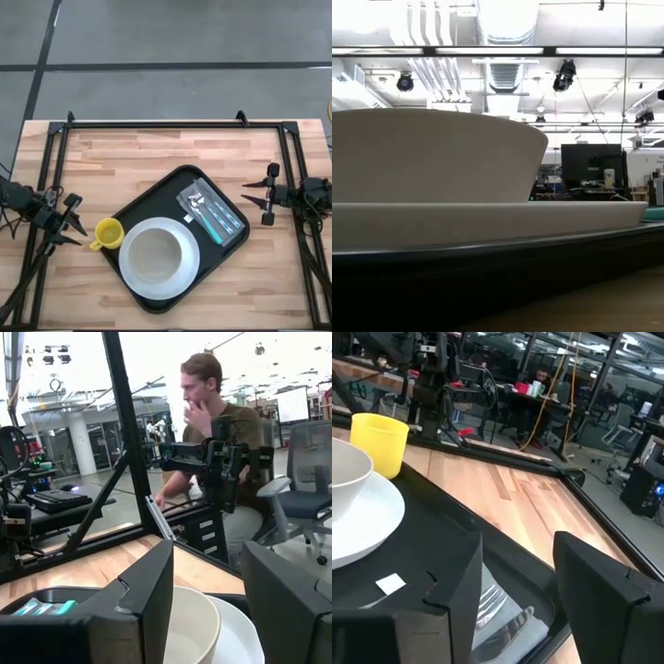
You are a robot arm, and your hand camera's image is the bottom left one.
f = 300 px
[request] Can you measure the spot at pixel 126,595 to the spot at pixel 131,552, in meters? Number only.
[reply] 0.661
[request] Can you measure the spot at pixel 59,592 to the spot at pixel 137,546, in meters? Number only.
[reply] 0.241
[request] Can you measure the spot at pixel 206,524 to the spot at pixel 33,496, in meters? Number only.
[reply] 0.682
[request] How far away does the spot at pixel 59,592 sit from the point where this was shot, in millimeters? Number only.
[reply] 544
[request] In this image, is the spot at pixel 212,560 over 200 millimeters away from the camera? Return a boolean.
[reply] True
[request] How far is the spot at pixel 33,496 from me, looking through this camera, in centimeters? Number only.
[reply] 114.5
